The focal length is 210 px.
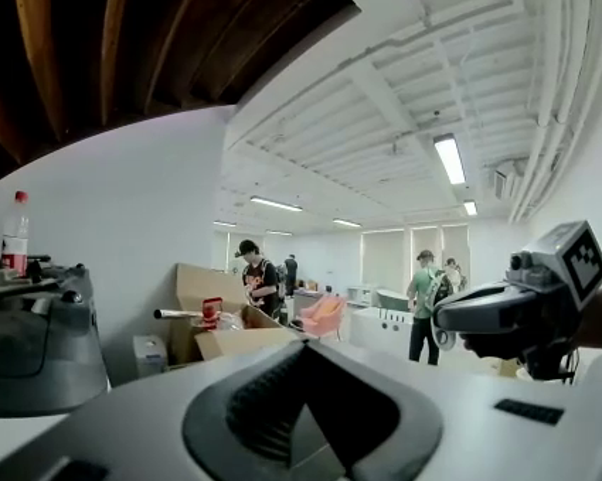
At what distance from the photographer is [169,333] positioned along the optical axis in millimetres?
1180

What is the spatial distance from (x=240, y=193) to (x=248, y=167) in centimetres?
131.1

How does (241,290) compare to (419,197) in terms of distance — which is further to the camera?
(419,197)

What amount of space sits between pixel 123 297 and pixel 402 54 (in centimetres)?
254.2

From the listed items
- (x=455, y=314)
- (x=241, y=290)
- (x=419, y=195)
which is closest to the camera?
(x=455, y=314)

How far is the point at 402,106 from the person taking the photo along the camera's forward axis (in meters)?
1.647

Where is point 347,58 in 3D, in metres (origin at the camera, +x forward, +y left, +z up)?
(1.031, -0.282, 1.095)

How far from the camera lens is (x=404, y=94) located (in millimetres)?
1523

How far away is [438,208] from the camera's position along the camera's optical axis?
4.751 metres

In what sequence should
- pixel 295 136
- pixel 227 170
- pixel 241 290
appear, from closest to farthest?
pixel 241 290 → pixel 295 136 → pixel 227 170

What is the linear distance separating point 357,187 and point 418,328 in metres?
2.738

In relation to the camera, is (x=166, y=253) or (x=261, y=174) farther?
(x=261, y=174)

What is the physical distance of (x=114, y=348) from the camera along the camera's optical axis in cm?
104.6

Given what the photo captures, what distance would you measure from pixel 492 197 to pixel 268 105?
15.687ft

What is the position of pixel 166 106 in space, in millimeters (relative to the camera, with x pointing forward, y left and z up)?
(1214, 956, 952)

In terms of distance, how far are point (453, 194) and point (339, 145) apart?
102.06 inches

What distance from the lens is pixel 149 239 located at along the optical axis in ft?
4.180

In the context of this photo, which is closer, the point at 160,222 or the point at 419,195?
the point at 160,222

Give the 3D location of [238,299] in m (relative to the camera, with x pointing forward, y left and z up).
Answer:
(1.630, 0.496, -0.470)

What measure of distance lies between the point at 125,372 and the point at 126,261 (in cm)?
78.6

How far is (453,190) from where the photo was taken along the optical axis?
11.099 ft

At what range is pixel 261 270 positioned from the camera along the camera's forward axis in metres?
2.465

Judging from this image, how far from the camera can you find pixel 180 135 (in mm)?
1381
